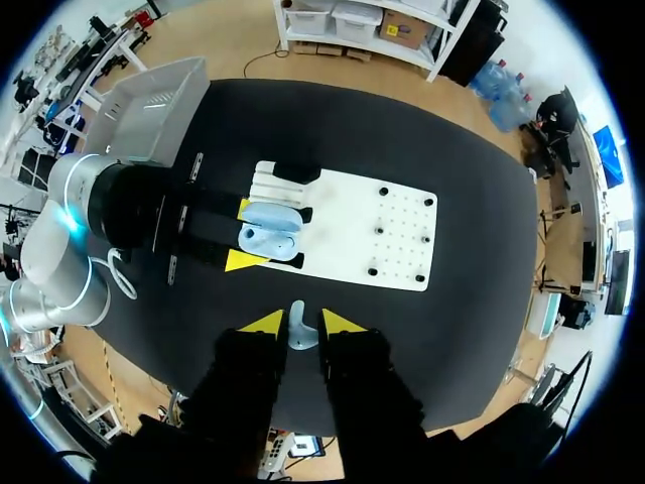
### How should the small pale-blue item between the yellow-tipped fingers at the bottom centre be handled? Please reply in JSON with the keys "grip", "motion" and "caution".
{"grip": "Close both fingers gently and evenly on its sides", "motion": "Lift it slowly and keep it steady", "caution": "Avoid squeezing hard, as it may slip or be damaged"}

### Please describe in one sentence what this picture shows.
A wide-angle view from above shows a black gripper with yellow-tipped fingers around a small pale-blue item over a dark table, while another robotic arm's gripper holds a larger pale-blue object near a white perforated board in a cluttered workshop.

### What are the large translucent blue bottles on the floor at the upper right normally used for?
They are normally used for storing and supplying drinking water.

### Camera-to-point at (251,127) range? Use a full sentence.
The range from the camera to the point at (251,127) is 32.9 cm.

